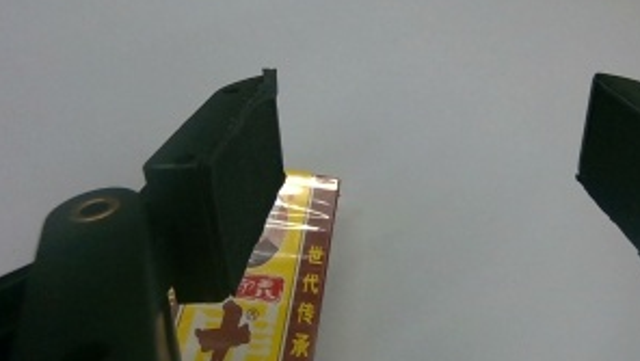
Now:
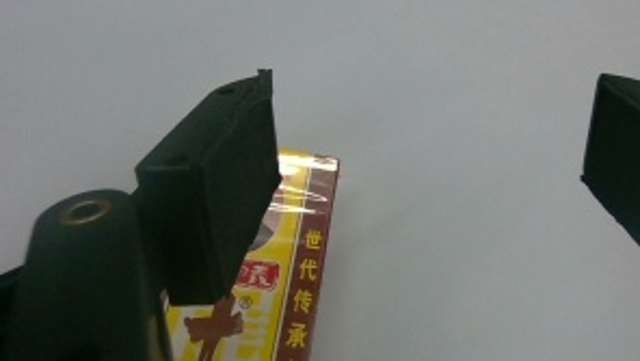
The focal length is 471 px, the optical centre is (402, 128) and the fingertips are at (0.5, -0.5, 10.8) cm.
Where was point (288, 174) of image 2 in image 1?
[291, 193]
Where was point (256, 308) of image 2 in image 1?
[262, 319]
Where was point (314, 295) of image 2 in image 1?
[317, 307]
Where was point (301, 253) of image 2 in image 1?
[304, 268]
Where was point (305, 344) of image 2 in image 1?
[308, 354]
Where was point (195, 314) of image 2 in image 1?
[206, 325]
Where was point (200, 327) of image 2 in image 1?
[210, 337]
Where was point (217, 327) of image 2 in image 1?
[226, 337]
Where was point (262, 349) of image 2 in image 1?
[268, 358]
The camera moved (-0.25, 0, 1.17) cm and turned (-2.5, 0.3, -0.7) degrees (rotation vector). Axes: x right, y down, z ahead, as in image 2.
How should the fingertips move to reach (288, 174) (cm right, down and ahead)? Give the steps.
In image 1: (291, 193)
Lens distortion: small
Corrected for the turn = (291, 193) rotated by (2.5, -0.3, 0.7) degrees = (288, 171)
Shift in y = 171 - 174 = -3 px, too small to triangulate
Depth ~ 17.8 cm
Right of the camera = (x - centre x) * depth / focal length = (288 - 402) * 17.8 / 471 = -4.3 cm
Down from the camera = (y - centre y) * depth / focal length = (174 - 128) * 17.8 / 471 = 1.7 cm
From the fingertips = (right, down, depth) - fingertips = (-4.3, 1.7, 17.8) - (0.5, -0.5, 10.8) = (-4.8, 2.2, 7.0) cm
Would the fingertips close on that exact spot? no
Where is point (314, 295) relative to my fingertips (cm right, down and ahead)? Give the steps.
In image 1: (317, 307)
Lens distortion: small
Corrected for the turn = (317, 307) rotated by (2.5, -0.3, 0.7) degrees = (314, 283)
Shift in y = 283 - 295 = -12 px
Pixels from centre = 283 - 128 = 155 px
Depth = (focal length * move down - pixels from centre * move ahead) / shift = (471 * 0 - 155 * 1.17) / (-12) = (0 - 181.35) / (-12) = -181.35 / (-12) = 15.1 cm
Right of the camera = (x - centre x) * depth / focal length = (314 - 402) * 15.1 / 471 = -2.8 cm
Down from the camera = (y - centre y) * depth / focal length = (295 - 128) * 15.1 / 471 = 5.4 cm
From the fingertips = (right, down, depth) - fingertips = (-2.8, 5.4, 15.1) - (0.5, -0.5, 10.8) = (-3.3, 5.9, 4.3) cm
Would the fingertips close on that exact spot? no
